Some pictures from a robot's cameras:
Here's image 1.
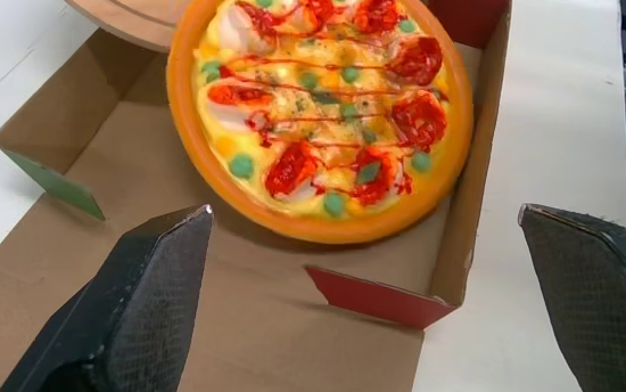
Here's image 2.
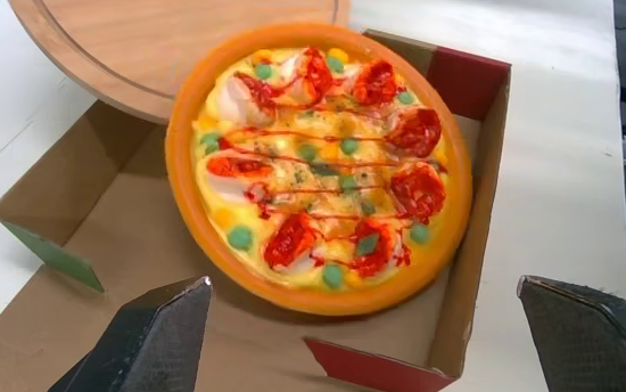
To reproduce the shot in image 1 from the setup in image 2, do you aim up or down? Down.
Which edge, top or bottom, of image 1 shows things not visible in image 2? Bottom.
